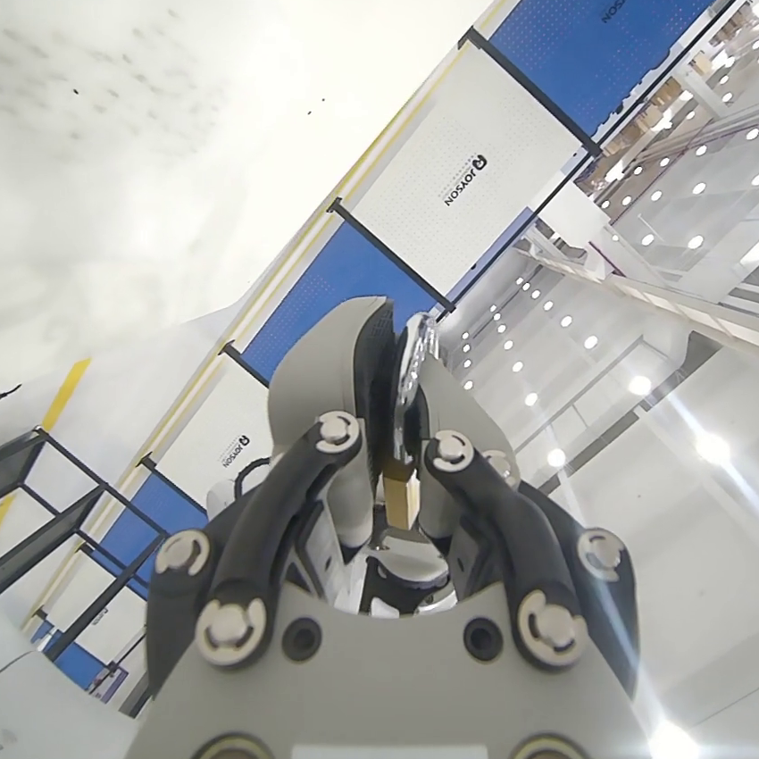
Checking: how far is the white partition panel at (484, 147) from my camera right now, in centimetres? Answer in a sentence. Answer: The white partition panel at (484, 147) lies at roughly 288.3cm from the camera.
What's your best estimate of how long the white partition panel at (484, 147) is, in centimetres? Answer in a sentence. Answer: The overall length of the white partition panel at (484, 147) works out to 135.7cm.
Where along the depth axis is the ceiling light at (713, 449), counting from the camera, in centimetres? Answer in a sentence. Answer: The distance from the camera to the ceiling light at (713, 449) is 671.6cm.
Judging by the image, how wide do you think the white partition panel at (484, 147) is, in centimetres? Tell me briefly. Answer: The white partition panel at (484, 147) has a width of 92.2cm.
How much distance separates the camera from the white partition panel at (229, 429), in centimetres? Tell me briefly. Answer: The white partition panel at (229, 429) sits 425.3cm from the camera.
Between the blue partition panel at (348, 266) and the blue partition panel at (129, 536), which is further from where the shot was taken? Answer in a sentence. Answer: Looking at the blue partition panel at (129, 536) and the blue partition panel at (348, 266), the one further back is the blue partition panel at (129, 536).
